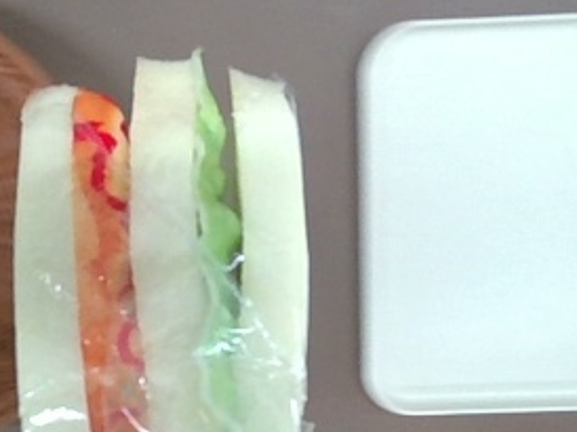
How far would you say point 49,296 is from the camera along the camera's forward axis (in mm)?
125

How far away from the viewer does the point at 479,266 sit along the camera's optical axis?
1.820ft

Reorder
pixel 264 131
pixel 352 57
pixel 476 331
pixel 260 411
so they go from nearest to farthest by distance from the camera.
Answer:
pixel 260 411, pixel 264 131, pixel 352 57, pixel 476 331

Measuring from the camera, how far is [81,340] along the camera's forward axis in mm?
122

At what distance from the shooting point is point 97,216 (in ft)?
0.434

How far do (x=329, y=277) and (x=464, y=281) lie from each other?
9.1cm

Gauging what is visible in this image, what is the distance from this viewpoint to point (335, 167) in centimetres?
54.5

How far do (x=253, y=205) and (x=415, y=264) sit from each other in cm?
42.8

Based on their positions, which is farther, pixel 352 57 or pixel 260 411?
pixel 352 57

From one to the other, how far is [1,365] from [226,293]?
18.17 inches

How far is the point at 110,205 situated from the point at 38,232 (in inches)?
0.49

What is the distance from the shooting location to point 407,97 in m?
0.531

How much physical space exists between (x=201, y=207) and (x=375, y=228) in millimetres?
421

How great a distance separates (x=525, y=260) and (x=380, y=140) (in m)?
0.128

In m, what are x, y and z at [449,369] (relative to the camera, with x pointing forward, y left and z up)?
(0.571, -0.113, -0.109)

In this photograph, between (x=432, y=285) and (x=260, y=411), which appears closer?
(x=260, y=411)

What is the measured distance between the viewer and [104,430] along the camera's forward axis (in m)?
0.117

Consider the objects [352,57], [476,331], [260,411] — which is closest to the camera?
[260,411]

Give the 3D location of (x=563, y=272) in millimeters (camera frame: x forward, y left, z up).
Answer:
(556, -184, -39)

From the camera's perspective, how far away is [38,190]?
134 mm

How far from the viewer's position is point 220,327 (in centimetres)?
12.6

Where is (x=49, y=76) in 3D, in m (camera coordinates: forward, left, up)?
(0.533, 0.156, 0.089)

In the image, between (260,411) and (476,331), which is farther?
(476,331)
